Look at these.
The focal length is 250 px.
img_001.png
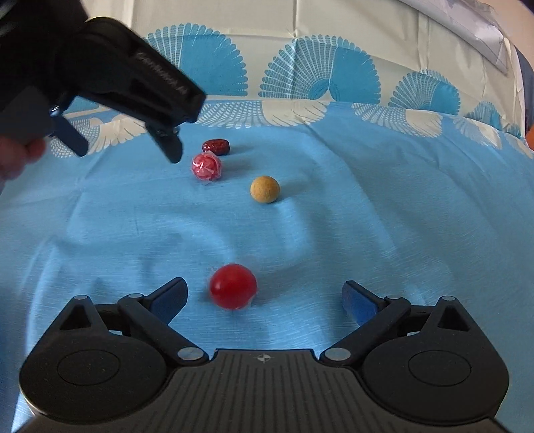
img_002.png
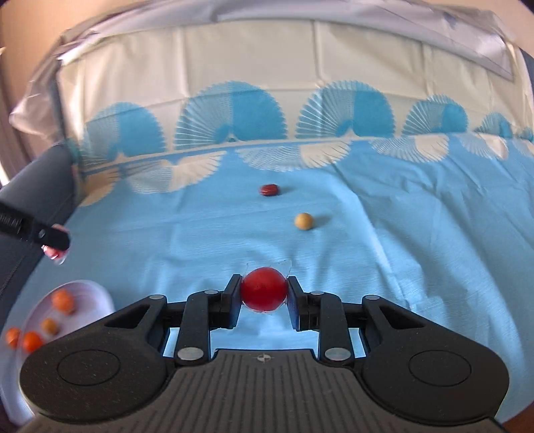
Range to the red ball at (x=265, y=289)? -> 4.8 in.
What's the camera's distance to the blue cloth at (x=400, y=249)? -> 11.9 in.
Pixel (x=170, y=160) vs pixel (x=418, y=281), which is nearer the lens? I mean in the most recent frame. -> Pixel (x=418, y=281).
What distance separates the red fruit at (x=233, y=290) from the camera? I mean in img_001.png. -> 5.4 in.
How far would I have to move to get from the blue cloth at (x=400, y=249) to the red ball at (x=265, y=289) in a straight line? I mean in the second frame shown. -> 10.1 in.
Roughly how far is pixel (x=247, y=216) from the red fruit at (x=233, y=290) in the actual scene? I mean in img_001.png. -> 3.4 in.
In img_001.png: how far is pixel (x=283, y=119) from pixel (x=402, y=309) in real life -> 14.4 in.
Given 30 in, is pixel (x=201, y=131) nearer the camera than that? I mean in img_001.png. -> Yes.
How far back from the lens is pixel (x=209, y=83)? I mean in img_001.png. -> 16.0 in.
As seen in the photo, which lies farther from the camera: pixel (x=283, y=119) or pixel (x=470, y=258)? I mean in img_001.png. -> Pixel (x=283, y=119).
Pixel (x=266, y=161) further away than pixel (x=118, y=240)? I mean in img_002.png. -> Yes.
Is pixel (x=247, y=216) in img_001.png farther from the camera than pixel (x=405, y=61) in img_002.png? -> No.
